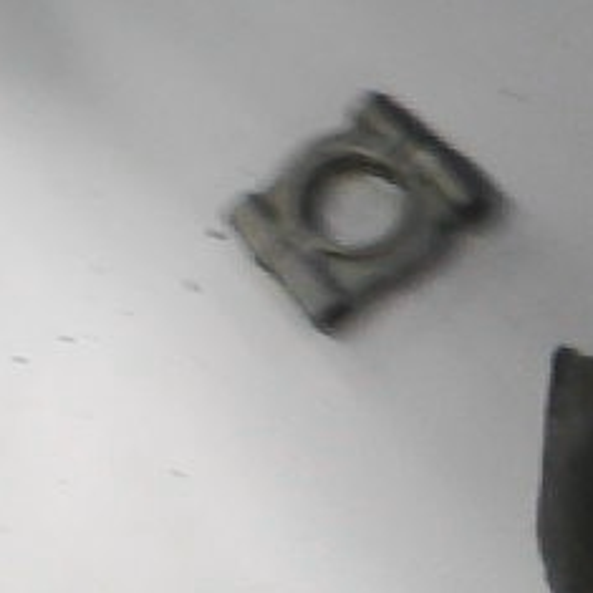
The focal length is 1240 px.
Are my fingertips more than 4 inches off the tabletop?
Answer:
Yes.
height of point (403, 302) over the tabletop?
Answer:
0.0 inches.
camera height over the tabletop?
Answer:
10.7 inches.
